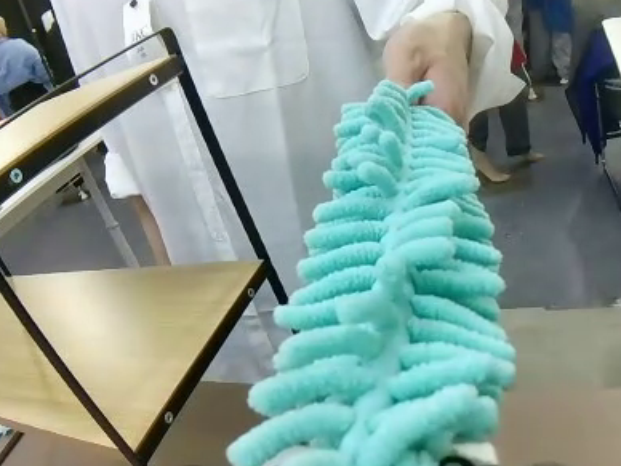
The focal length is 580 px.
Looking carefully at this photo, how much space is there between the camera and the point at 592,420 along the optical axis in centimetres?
40.9

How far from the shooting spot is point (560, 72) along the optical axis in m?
3.007

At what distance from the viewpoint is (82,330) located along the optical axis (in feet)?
1.575

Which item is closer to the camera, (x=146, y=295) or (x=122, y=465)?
(x=146, y=295)

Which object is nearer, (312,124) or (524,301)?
(312,124)

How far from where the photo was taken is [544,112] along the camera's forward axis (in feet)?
9.603

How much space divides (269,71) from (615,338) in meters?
1.357

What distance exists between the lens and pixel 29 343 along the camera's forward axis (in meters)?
0.497

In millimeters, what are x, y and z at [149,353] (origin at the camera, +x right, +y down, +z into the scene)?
(-122, 89, 417)

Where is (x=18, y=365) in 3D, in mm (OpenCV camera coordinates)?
(-264, 116, 466)

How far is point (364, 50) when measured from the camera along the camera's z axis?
0.586 metres

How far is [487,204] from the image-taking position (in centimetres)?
233.8

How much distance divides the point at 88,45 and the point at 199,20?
189 millimetres

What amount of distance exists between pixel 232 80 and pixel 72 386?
38.4 cm

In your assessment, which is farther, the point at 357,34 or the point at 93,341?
the point at 357,34

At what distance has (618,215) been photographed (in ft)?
6.422

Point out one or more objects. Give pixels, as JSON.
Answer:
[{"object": "duster", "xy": [396, 329]}]

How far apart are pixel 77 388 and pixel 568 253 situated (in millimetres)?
1904
